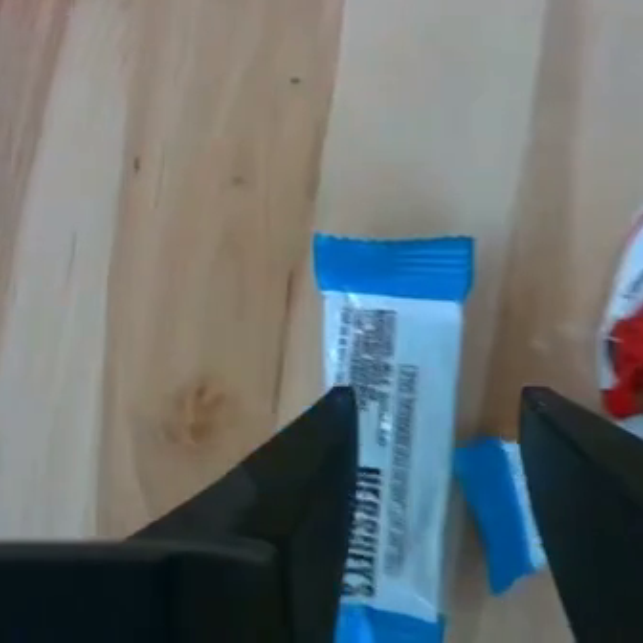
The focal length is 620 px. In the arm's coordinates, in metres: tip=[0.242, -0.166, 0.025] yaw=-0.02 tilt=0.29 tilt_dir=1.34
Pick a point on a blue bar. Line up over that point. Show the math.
Blue bar: pixel (389, 441)
Spot straight below the gripper: (427, 389)
Gap right in the image ≈ -0.008 m
Gap up in the image ≈ -0.011 m
Image right, in the arm's axes = (cos(yaw), sin(yaw)) = (cos(-0.02), sin(-0.02)) = (1.000, -0.020)
Image up, in the arm's axes = (-sin(yaw), cos(yaw)) = (0.020, 1.000)
Move = gap right * image right + gap up * image up = -0.008 * (1.000, -0.020) + (-0.011) * (0.020, 1.000) = (-0.008, -0.011) m
Target = tip + move = (0.242, -0.166) + (-0.008, -0.011) = (0.234, -0.177) m
Distance to move = sqrt((-0.008)^2 + (-0.011)^2) = 0.014 m
Lined up already (within 0.02 m)? 0.014 < 0.02, so yes
